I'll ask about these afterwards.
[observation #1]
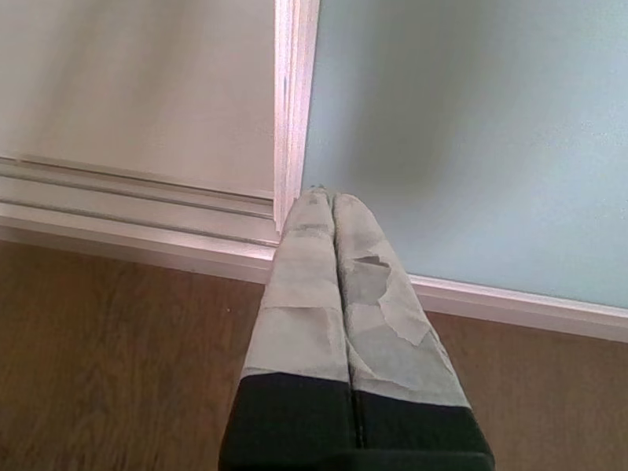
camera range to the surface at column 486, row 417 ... 63.6 cm.
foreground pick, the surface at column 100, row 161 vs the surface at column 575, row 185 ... The surface at column 575, row 185.
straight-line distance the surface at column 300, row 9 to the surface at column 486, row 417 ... 53.2 cm.
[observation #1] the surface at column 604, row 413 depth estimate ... 65.0 cm.
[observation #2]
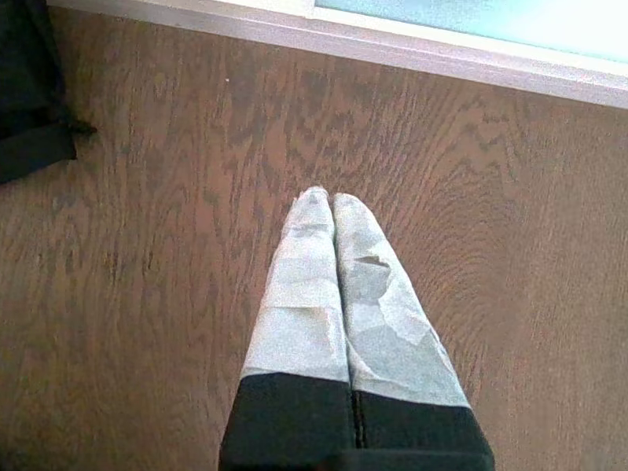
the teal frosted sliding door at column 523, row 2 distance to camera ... 40.2 cm.
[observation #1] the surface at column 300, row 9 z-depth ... 33.2 cm.
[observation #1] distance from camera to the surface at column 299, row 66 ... 36.7 cm.
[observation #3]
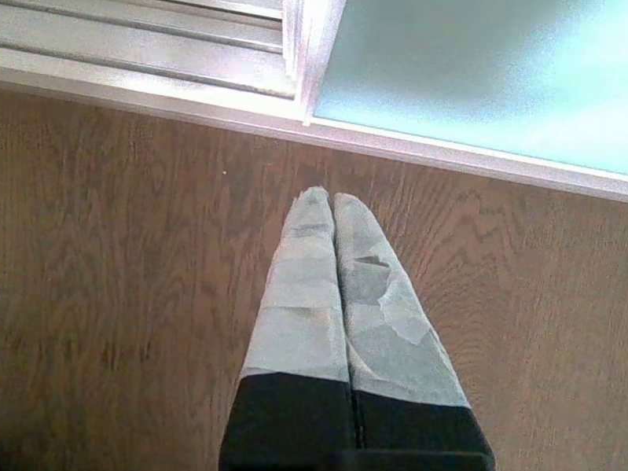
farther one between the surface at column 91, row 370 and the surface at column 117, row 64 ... The surface at column 91, row 370.
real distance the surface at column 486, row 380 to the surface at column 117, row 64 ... 49.3 cm.
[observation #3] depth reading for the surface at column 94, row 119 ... 51.3 cm.
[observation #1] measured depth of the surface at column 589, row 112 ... 37.5 cm.
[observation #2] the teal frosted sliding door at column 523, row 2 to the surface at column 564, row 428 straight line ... 44.3 cm.
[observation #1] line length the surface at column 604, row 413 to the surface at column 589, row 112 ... 44.9 cm.
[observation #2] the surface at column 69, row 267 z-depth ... 52.0 cm.
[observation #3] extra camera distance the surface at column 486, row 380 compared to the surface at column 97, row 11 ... 10.8 cm.
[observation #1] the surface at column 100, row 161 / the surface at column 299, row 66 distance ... 41.5 cm.
